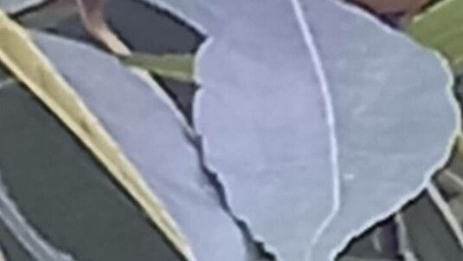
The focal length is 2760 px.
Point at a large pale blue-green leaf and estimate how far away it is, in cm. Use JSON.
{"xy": [318, 117], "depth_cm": 38.7}
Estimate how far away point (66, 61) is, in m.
0.425
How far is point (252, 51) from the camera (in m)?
0.399
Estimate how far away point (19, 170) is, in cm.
50.5
